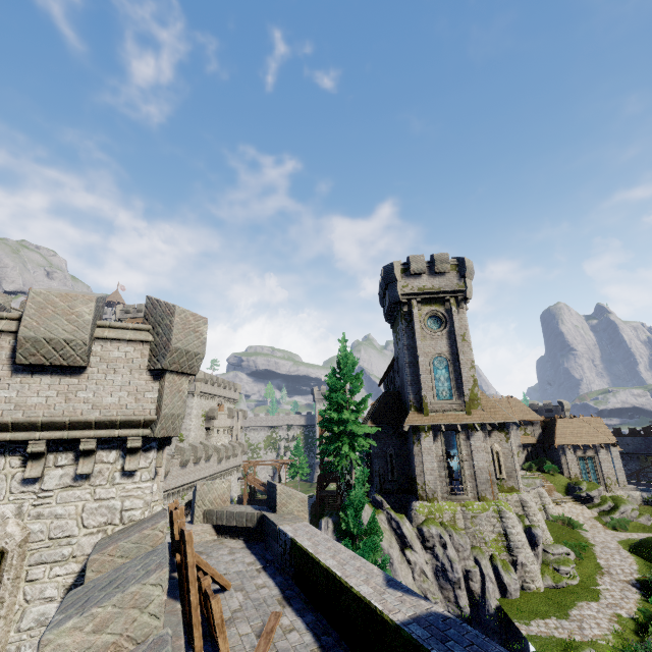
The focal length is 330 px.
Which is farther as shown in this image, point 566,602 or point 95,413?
point 566,602

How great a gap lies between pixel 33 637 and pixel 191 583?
4.63 meters

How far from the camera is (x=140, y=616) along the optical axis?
4.53 m

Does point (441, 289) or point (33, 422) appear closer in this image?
point (33, 422)

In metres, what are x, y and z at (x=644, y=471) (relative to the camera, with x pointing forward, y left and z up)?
(55.66, -54.35, -24.78)

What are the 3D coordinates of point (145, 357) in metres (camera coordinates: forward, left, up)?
(9.01, 5.00, -0.86)

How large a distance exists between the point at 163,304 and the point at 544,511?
39.2 m

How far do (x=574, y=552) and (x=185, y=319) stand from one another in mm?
32957

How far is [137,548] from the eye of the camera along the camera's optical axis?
23.1 feet

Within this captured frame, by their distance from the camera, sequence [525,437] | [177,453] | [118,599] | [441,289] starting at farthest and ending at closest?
[525,437]
[177,453]
[441,289]
[118,599]

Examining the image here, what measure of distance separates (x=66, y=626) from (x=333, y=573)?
4713 mm

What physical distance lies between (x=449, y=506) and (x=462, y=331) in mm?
13961

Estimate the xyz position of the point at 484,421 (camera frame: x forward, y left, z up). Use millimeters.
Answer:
(25797, -12536, -7538)

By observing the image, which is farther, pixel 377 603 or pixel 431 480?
pixel 431 480

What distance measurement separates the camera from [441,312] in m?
29.0

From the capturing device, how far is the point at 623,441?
5775 cm

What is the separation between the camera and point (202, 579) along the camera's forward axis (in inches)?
270

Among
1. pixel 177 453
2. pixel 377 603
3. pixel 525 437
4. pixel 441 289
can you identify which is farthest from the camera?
pixel 525 437

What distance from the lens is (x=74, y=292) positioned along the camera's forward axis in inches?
335

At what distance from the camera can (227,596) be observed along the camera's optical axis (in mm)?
8219

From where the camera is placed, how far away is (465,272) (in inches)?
1144

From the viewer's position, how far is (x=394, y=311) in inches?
1232

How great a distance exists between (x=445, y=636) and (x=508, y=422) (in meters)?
27.8
